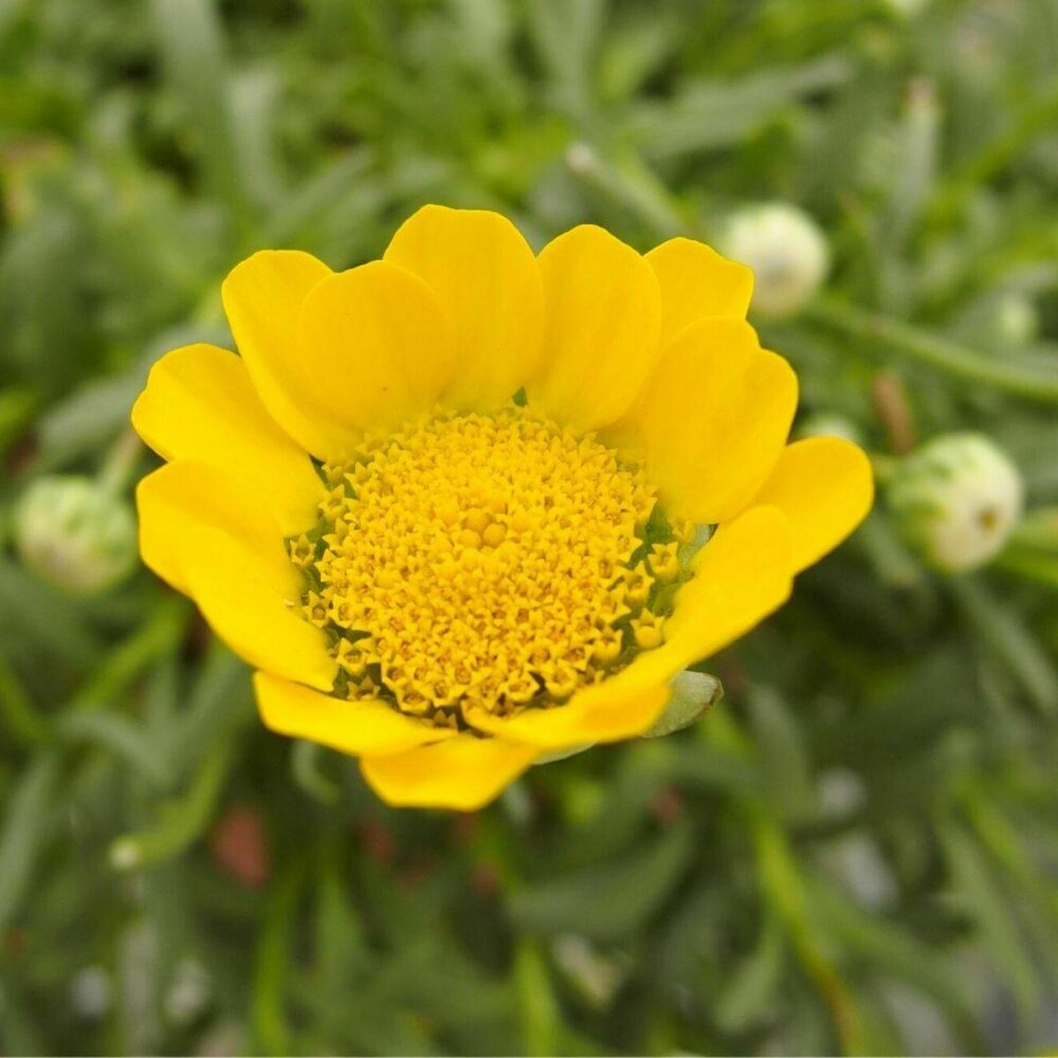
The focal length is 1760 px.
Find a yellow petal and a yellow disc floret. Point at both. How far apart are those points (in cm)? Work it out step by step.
Yellow petal: at (230, 568), depth ≈ 6.5 cm
Yellow disc floret: at (486, 565), depth ≈ 7.0 cm
Offset in the image plane ≈ 0.9 cm
Depth offset = 7.0 − 6.5 = 0.5 cm
Straight-line distance = √(offset in the image plane² + depth offset²) = √(0.9² + 0.5²) = 1.0 cm
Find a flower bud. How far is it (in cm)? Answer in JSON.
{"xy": [958, 499], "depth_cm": 8.7}
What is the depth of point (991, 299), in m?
0.102
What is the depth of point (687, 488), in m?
0.069
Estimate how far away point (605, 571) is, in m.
0.071
